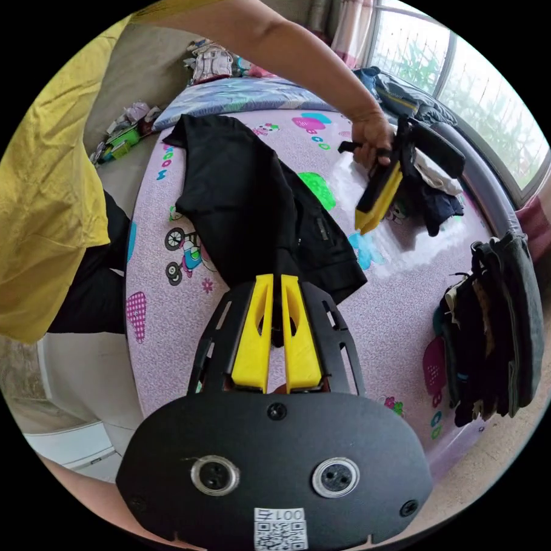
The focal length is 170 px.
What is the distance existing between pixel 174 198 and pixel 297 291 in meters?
0.395

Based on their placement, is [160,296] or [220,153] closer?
[160,296]

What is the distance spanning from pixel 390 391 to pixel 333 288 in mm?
225

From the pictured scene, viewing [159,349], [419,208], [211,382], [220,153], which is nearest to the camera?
[211,382]

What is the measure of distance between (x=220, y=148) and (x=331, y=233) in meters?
0.393

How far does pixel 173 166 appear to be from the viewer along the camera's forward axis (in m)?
0.380

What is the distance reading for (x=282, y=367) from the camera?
0.236 meters

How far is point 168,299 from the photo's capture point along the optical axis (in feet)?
0.868

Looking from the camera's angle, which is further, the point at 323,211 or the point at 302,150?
the point at 302,150

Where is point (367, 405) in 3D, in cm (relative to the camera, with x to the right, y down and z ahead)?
(3.2, 4.4, 4.3)

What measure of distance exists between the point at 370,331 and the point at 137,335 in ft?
1.386

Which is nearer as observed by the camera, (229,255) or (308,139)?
(229,255)

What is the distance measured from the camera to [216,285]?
27.6cm

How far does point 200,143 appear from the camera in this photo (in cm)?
39.4

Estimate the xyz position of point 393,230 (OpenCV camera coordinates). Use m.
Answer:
(0.276, -0.107, 0.334)

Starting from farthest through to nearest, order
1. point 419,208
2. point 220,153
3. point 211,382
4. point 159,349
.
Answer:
1. point 220,153
2. point 419,208
3. point 159,349
4. point 211,382

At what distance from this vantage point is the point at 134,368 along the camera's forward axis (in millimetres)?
218

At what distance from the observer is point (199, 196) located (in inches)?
12.74

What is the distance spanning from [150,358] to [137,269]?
0.582 feet

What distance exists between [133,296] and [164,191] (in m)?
0.270

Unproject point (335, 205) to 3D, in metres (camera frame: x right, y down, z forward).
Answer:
(0.133, -0.156, 0.345)

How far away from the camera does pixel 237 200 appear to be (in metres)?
0.325

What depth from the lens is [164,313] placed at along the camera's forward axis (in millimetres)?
256
